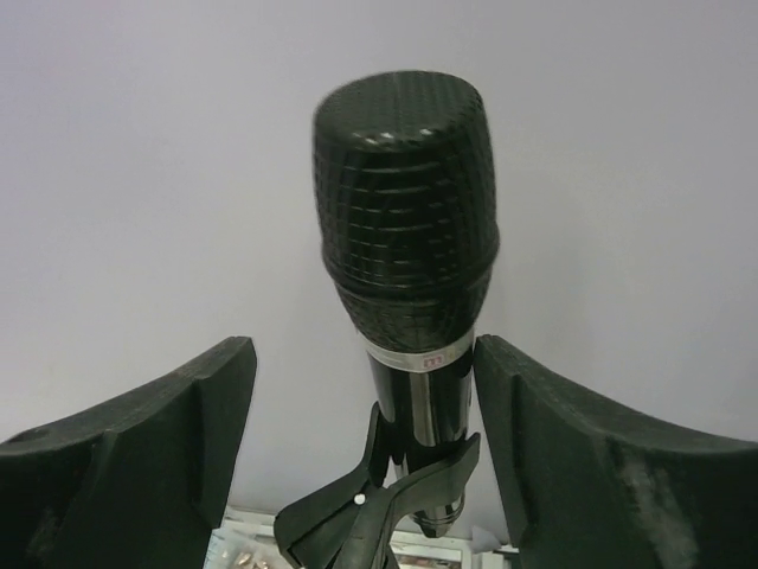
For the fingers to line up with the clip stand @ x=340, y=526, the hand should shift 0.8 centimeters left.
Horizontally, the black microphone is offset from the gripper to the right.
The distance between the lens and the black microphone is 8.5 centimeters.
